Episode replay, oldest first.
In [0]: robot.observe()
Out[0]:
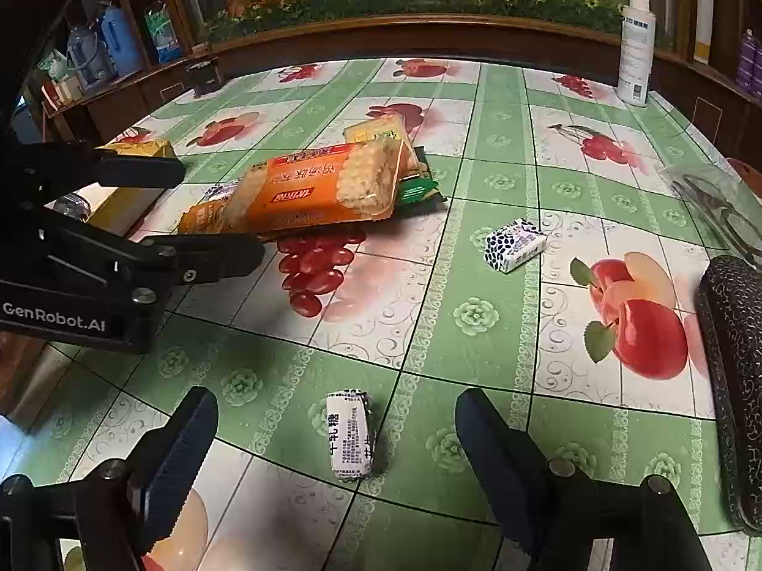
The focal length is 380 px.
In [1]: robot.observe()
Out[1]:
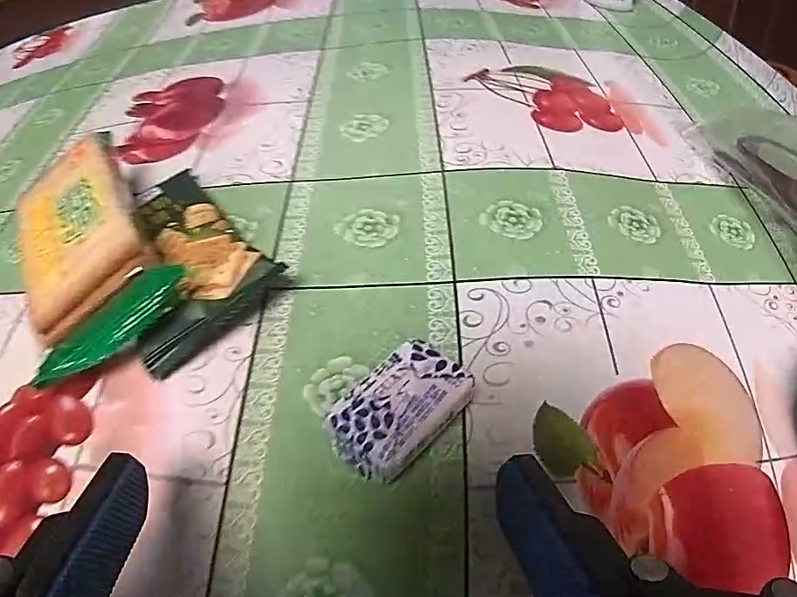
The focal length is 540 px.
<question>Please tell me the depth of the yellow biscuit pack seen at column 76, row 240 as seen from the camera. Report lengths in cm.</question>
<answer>16.2 centimetres.</answer>
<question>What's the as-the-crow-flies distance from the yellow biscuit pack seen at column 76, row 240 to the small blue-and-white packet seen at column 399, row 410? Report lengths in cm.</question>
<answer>11.6 centimetres.</answer>
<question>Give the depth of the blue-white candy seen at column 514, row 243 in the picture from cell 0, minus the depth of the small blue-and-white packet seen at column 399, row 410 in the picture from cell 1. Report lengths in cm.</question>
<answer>5.9 centimetres.</answer>
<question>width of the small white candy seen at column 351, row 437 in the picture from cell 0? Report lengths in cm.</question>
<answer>1.7 centimetres.</answer>
